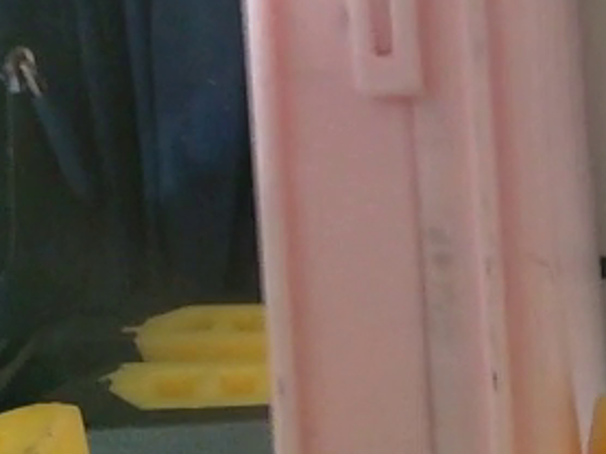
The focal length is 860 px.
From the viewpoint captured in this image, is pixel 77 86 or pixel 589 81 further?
pixel 77 86

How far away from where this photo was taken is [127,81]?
0.686 feet

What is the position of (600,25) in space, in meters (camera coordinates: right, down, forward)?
(0.053, -0.036, 0.148)

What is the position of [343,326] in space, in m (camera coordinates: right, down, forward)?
(0.004, 0.009, 0.081)

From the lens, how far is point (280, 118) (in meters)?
0.080

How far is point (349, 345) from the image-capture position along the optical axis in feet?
0.268

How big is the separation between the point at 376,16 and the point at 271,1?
0.40 inches

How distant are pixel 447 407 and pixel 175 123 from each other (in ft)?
0.445

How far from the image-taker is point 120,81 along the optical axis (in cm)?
21.0

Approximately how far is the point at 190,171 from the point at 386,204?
128 millimetres

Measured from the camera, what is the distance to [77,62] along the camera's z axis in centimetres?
21.6

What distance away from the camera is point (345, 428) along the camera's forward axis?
82 millimetres

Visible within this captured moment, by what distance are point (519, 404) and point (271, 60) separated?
40 millimetres

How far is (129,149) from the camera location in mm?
213

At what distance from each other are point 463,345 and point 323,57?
1.15 inches

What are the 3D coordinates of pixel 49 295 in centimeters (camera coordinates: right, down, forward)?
(-6.1, 1.6, 21.2)

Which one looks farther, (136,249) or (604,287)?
(136,249)

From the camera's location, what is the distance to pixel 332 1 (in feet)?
0.256

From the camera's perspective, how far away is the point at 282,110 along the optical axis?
0.263ft
